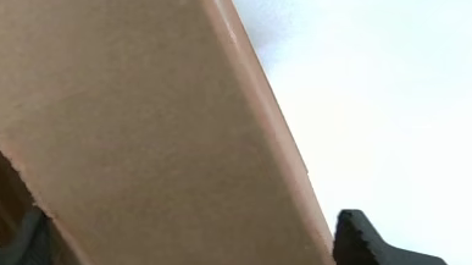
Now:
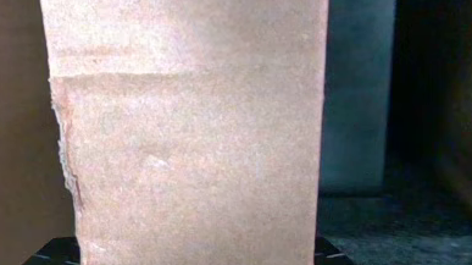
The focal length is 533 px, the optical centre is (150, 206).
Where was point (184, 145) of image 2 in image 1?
moved
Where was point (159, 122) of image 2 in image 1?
moved
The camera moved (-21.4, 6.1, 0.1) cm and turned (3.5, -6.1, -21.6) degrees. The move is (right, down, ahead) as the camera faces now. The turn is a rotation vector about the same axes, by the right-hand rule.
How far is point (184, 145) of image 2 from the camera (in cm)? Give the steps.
In image 1: it moved, so can't triangulate
Depth ≈ 11.3 cm
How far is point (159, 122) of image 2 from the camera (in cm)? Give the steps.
In image 1: it moved, so can't triangulate
Depth ≈ 11.2 cm
